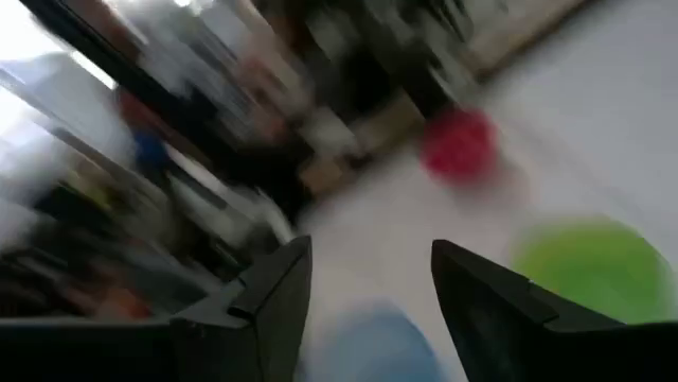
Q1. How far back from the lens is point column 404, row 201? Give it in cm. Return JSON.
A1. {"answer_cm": 57.6}

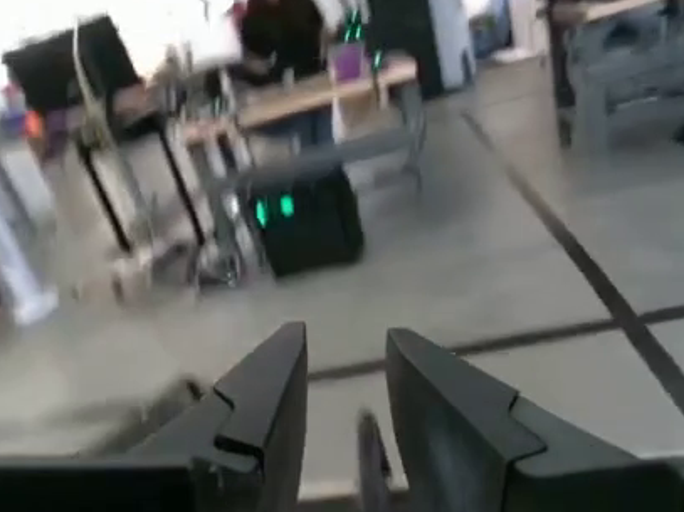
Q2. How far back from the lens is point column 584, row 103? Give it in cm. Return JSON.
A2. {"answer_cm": 292.6}

